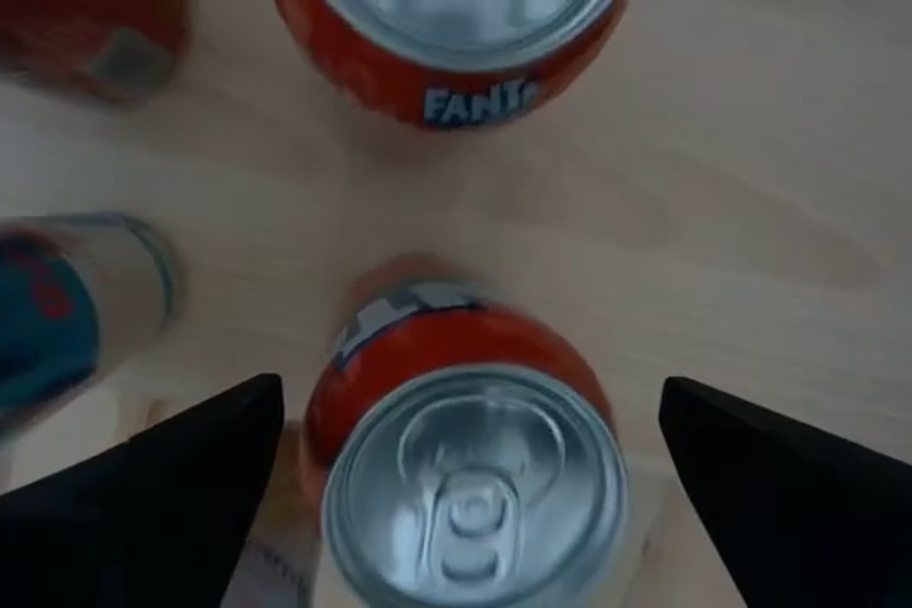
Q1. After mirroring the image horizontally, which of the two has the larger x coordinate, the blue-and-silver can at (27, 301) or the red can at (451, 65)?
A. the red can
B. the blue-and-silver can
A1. B

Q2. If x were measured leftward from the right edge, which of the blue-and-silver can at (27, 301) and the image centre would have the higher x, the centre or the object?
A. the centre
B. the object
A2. B

